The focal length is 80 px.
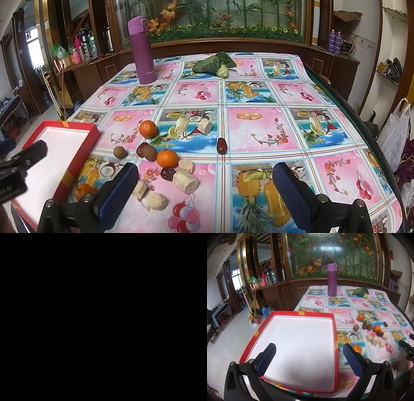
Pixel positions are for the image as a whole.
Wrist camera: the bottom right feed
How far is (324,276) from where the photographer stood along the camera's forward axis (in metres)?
1.246

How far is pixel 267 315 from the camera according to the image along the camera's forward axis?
5.137ft

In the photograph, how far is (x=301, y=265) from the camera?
1.201m

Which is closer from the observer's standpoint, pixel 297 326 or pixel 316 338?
pixel 316 338

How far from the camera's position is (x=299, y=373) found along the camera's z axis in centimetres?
16.1

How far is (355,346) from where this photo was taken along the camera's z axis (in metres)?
0.181

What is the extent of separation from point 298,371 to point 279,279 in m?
1.641

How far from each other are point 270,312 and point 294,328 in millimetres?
1439

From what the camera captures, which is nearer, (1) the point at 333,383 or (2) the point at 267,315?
(1) the point at 333,383

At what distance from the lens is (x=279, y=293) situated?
1382 mm

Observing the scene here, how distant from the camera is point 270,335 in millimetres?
258

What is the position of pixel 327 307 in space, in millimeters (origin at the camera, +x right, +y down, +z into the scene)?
(91, -65, 398)

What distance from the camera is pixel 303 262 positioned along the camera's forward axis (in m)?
1.159

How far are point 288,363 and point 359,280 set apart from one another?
156.5 centimetres

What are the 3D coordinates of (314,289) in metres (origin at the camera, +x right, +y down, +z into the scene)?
(0.044, -0.256, 0.627)

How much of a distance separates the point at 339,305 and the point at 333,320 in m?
0.171

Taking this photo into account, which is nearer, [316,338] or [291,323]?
[316,338]

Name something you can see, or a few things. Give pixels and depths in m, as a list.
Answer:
- red tray [334, 331]: 0.239 m
